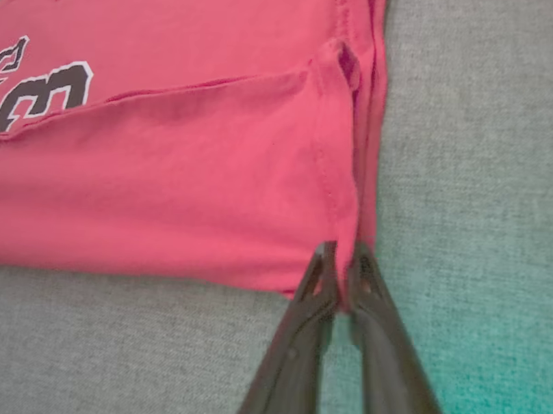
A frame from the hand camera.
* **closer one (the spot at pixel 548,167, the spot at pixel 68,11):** spot at pixel 548,167
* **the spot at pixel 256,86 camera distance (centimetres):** 14.2
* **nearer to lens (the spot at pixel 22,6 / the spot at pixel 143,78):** spot at pixel 143,78
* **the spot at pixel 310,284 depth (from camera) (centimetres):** 8.4
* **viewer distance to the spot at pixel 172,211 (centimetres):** 13.4
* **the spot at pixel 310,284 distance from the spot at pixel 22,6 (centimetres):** 30.8
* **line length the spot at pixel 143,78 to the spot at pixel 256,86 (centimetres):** 6.4
